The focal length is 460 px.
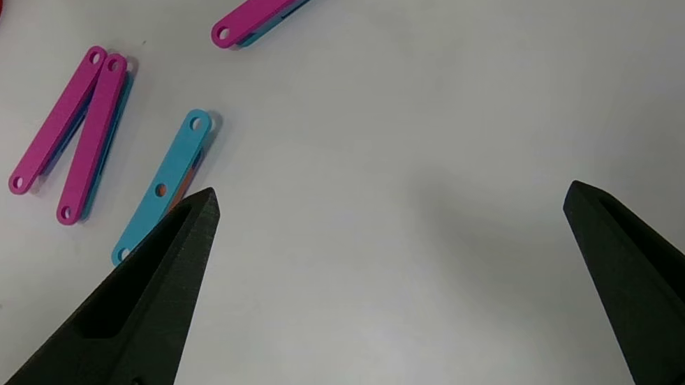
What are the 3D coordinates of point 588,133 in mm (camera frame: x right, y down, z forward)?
(130, -31, 238)

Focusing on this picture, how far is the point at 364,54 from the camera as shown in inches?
11.38

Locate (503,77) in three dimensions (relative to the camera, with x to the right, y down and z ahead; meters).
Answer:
(0.091, -0.065, 0.258)

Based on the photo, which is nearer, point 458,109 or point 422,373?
point 422,373

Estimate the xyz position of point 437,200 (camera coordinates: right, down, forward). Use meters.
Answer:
(0.054, 0.005, 0.257)

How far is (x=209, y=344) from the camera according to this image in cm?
28.5

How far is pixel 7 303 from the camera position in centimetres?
34.8

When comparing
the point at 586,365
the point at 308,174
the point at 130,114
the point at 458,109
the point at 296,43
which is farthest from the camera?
the point at 130,114

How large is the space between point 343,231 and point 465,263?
0.239ft

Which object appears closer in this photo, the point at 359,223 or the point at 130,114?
the point at 359,223

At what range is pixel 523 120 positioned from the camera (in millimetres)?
250

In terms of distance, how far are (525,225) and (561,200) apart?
0.074ft

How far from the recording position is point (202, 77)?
1.071 ft

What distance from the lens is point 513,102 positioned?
254 millimetres

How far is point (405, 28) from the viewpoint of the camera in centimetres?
28.3

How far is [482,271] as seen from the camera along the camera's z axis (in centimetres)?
24.1

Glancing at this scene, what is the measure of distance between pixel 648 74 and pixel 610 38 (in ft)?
0.092

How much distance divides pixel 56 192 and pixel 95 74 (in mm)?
94

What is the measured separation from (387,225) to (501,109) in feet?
0.300

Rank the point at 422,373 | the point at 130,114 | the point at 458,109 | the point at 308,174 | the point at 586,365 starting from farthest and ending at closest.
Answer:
the point at 130,114 → the point at 308,174 → the point at 458,109 → the point at 422,373 → the point at 586,365

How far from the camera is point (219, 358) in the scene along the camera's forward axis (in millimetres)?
281

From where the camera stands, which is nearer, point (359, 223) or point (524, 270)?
point (524, 270)

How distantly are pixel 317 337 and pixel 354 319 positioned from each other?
0.025 m
